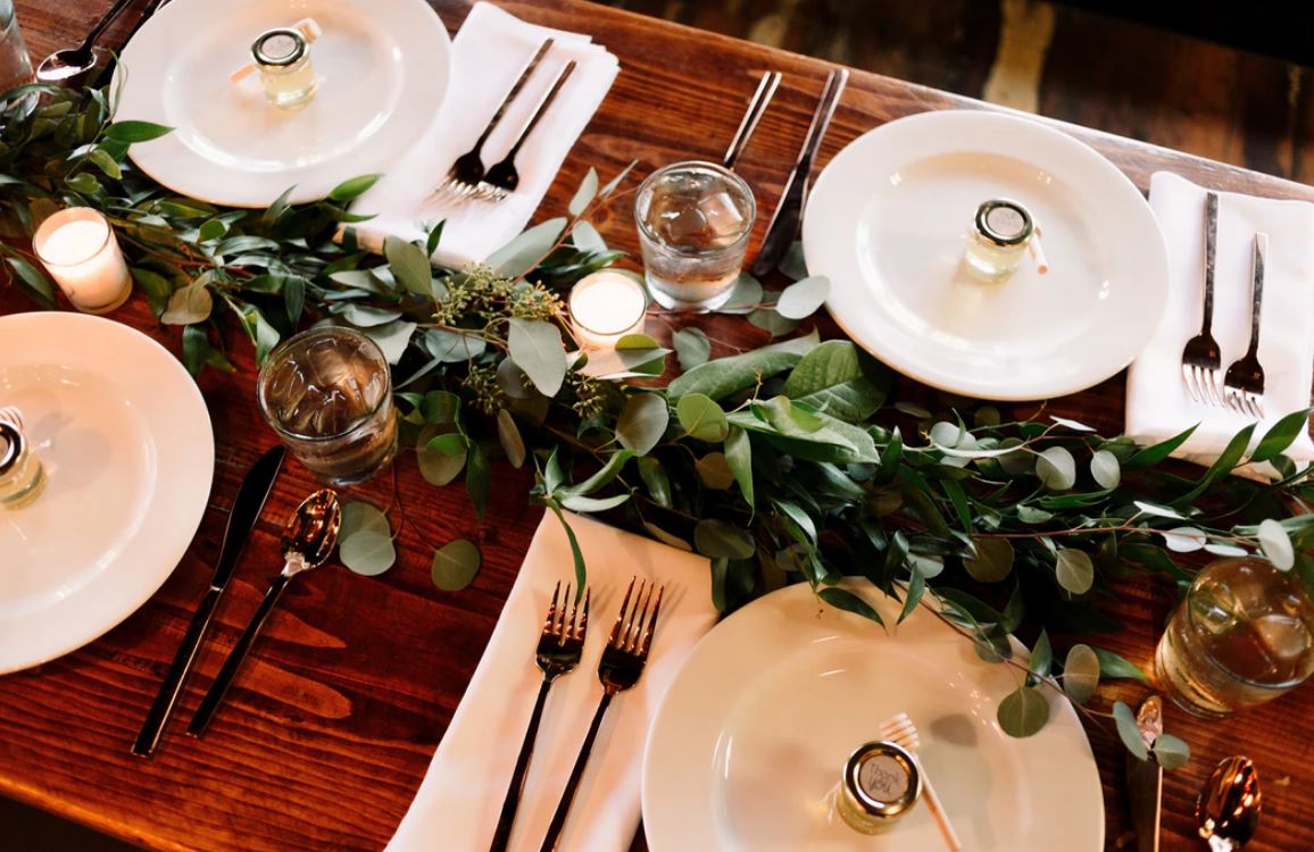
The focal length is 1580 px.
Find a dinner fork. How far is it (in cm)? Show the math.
Pixel: (613, 683)
Opposite edges: (547, 851), (649, 583)
Apparent size = √((649 - 547)² + (851 - 583)²) = 287 px
Actual size ≈ 17.7 cm
Distance from the camera = focal length × actual size / apparent size = 1580 × 17.7 / 287 = 97.4 cm
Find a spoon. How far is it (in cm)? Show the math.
Pixel: (297, 559)
Opposite edges: (192, 735), (334, 494)
Apparent size = √((334 - 192)² + (735 - 494)²) = 280 px
Actual size ≈ 18.0 cm
Distance from the camera = focal length × actual size / apparent size = 1580 × 18.0 / 280 = 101.6 cm
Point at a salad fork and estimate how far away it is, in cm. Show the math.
Pixel: (1205, 342)
Opposite edges: (1200, 402), (1213, 192)
Apparent size = √((1213 - 1200)² + (402 - 192)²) = 210 px
Actual size ≈ 14.3 cm
Distance from the camera = focal length × actual size / apparent size = 1580 × 14.3 / 210 = 107.6 cm
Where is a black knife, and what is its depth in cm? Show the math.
Pixel: (211, 596)
Opposite edges: (141, 757), (275, 447)
Apparent size = √((275 - 141)² + (757 - 447)²) = 338 px
Actual size ≈ 21.5 cm
Distance from the camera = focal length × actual size / apparent size = 1580 × 21.5 / 338 = 100.5 cm
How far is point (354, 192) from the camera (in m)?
1.113
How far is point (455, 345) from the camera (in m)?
1.030
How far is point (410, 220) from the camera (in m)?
1.124
